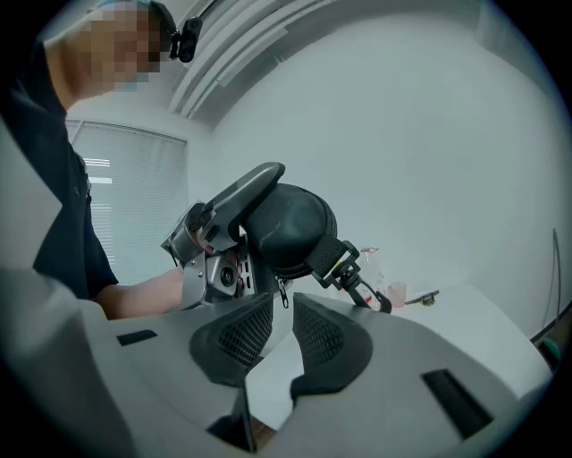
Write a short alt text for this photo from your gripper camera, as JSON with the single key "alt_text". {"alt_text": "Fisheye view past two gripper fingers of a dark object with a zipper, beside a person in a dark top in a white room."}
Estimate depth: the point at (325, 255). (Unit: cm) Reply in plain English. 8.8 cm from the camera.
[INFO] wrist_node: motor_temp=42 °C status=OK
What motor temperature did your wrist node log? The wrist node logged a motor temperature of 42 °C.
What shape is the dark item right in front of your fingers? It has a rounded, bulging shape.
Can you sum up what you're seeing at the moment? Beyond my two textured gripper fingers there's a rounded black object and some metallic hardware, with a person standing on the left in a pale room with window blinds.
